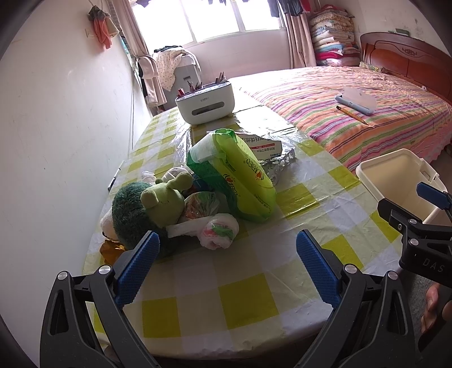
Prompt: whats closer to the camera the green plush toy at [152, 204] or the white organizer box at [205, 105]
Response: Looks like the green plush toy.

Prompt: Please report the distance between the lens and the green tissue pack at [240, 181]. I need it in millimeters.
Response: 208 mm, roughly.

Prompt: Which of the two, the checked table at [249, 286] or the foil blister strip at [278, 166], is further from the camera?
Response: The foil blister strip.

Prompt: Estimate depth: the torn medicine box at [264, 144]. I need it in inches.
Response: The camera is 11.3 in from the torn medicine box at [264, 144].

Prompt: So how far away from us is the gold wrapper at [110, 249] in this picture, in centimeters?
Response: 20.8 cm.

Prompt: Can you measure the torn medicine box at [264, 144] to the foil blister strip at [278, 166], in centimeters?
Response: It's about 4.5 cm.

